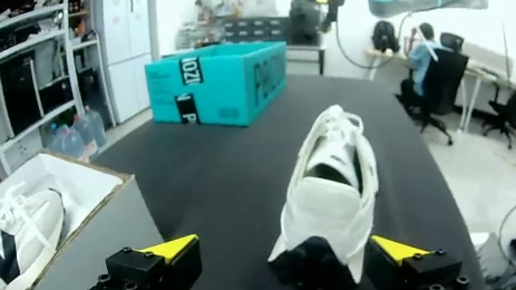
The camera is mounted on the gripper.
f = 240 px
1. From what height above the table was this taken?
~214 millimeters
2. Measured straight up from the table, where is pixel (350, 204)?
~102 millimeters
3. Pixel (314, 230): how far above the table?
~83 millimeters
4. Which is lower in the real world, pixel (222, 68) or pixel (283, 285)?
pixel (283, 285)
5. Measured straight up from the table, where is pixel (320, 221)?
~90 millimeters
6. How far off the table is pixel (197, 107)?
~43 millimeters
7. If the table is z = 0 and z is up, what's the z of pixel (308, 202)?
~102 millimeters
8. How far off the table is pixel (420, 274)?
~151 millimeters
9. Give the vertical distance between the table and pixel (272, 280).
~0 millimeters
